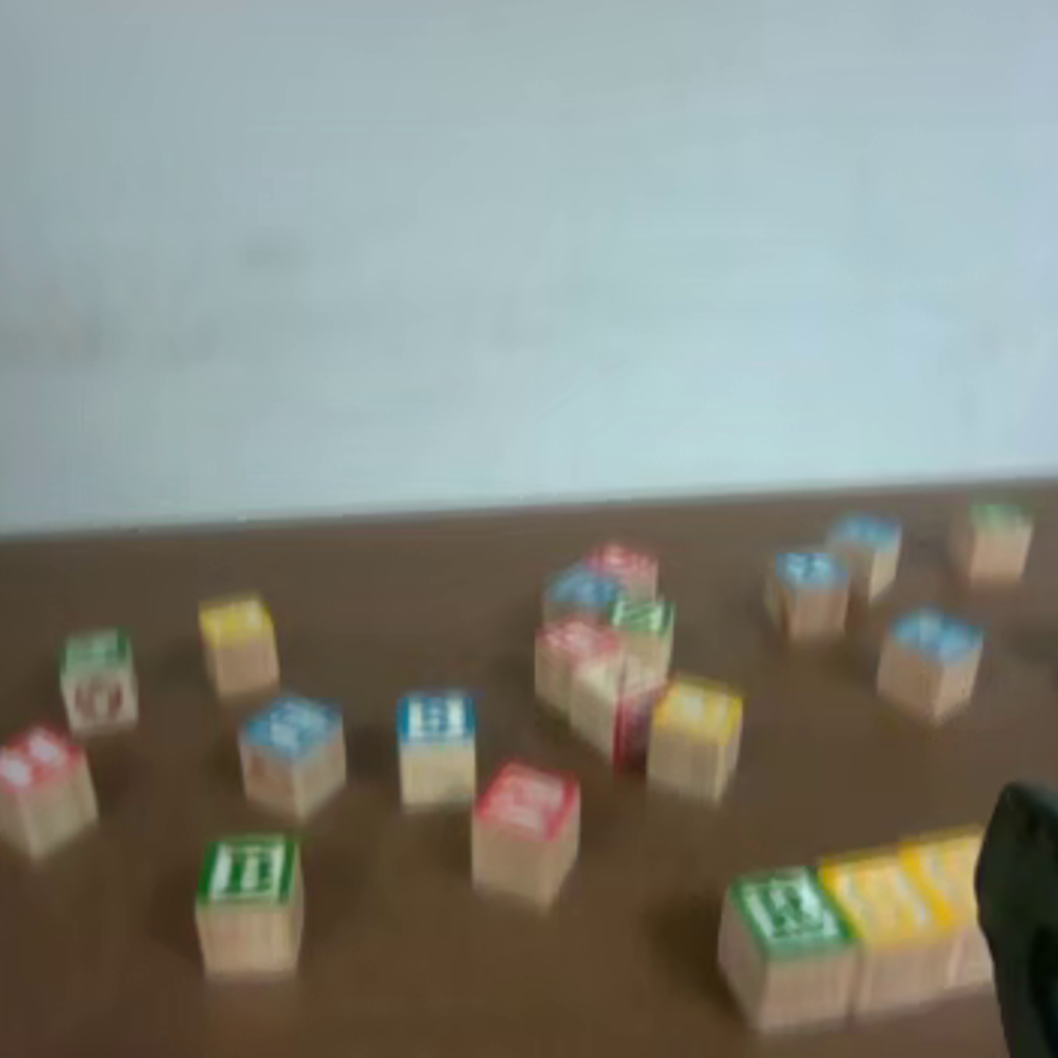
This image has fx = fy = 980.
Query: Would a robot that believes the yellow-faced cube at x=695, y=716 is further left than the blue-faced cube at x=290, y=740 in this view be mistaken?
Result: yes
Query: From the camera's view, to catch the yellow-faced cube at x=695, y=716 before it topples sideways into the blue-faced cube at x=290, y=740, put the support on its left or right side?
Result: left
